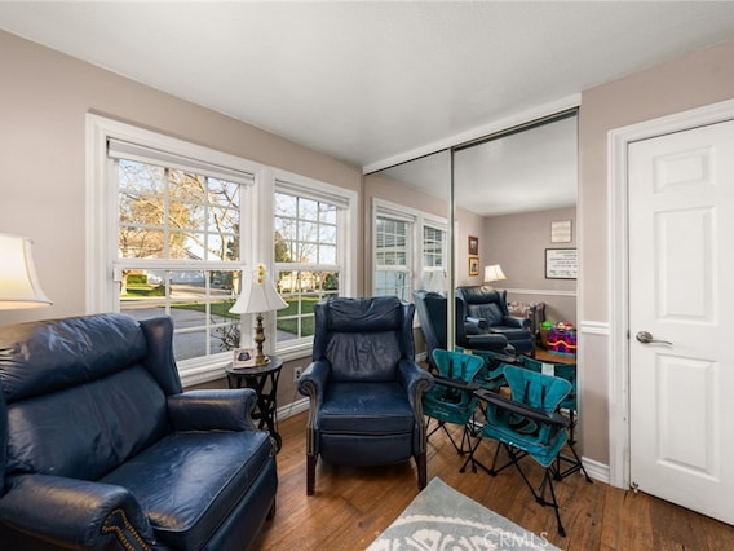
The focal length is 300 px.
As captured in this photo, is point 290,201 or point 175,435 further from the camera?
point 290,201

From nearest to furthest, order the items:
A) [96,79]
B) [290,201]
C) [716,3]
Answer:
[716,3] → [96,79] → [290,201]

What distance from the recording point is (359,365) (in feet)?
7.67

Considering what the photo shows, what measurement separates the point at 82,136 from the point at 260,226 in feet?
3.83

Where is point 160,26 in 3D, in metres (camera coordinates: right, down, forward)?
(-1.01, -1.22, 1.48)

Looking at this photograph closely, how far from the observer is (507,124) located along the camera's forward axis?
232cm

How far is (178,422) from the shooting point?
1593mm

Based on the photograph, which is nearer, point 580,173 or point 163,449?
point 163,449

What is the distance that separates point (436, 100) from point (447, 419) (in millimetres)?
2207

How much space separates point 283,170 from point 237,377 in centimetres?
174

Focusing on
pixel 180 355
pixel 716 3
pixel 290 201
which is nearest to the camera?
pixel 716 3

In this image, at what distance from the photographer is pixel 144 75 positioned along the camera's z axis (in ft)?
6.11

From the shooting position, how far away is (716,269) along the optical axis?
5.21ft

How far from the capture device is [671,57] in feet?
5.49

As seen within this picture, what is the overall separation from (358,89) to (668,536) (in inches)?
117

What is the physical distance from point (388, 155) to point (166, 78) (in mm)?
1940

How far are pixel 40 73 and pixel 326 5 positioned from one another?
1572 mm

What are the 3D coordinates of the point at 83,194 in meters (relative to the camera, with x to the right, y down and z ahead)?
(-1.62, -0.46, 1.72)

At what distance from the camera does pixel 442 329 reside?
2.85 meters

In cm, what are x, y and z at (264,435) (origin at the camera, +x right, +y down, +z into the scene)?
(-52, 80, 152)

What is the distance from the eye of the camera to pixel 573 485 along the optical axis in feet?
6.06

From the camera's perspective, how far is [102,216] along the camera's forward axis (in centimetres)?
179

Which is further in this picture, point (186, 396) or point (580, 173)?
point (580, 173)
